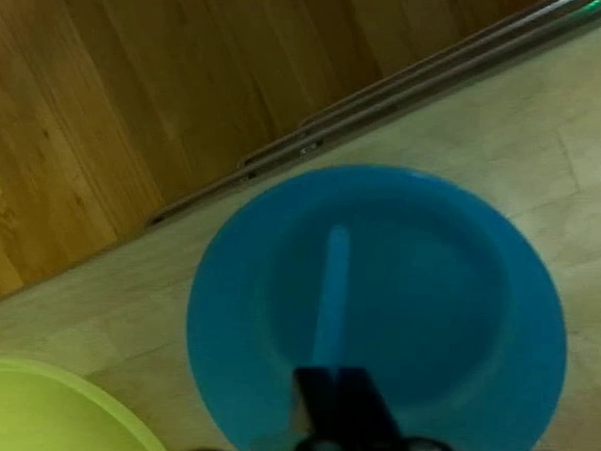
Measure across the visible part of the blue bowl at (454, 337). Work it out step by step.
True size ≈ 11.4 cm
Edge pixels: (190, 299), (563, 329)
Apparent size = √((563 − 190)² + (329 − 299)²) = 374 px
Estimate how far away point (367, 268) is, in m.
0.279
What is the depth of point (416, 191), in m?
0.254
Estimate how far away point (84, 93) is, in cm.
126.3
